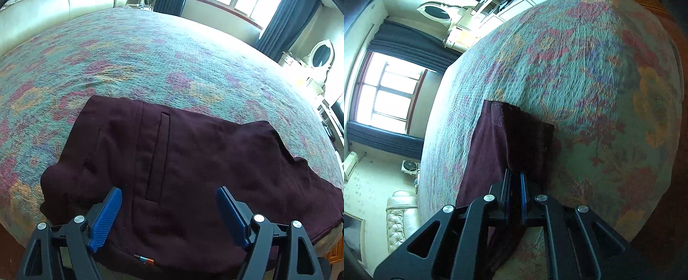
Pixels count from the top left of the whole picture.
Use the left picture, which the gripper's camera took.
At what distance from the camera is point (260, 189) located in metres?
0.15

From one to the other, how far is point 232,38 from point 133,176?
1389 mm

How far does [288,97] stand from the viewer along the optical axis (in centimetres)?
50.8

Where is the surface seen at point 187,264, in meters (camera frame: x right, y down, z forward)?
(0.013, 0.101, 0.087)

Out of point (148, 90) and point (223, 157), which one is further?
point (148, 90)

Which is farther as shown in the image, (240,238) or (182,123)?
(182,123)

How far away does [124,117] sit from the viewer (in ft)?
0.51

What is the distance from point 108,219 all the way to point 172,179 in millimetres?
69

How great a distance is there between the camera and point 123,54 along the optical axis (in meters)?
0.30

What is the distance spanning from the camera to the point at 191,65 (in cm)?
33.6

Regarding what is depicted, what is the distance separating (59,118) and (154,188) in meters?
0.16

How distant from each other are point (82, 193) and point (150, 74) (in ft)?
0.79

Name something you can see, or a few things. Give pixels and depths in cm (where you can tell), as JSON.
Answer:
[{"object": "oval mirror", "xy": [321, 54]}, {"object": "bright window", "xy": [239, 1]}, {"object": "floral blanket", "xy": [143, 61], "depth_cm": 29.4}, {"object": "pocket slit", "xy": [158, 154], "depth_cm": 14.1}, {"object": "cream leather sofa", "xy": [36, 14]}]

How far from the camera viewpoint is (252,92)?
348 mm

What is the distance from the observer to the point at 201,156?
15.6 centimetres

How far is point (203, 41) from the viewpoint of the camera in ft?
1.79

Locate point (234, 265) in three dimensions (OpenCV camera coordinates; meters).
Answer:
(0.060, 0.115, 0.089)

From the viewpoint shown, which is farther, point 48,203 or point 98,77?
point 98,77
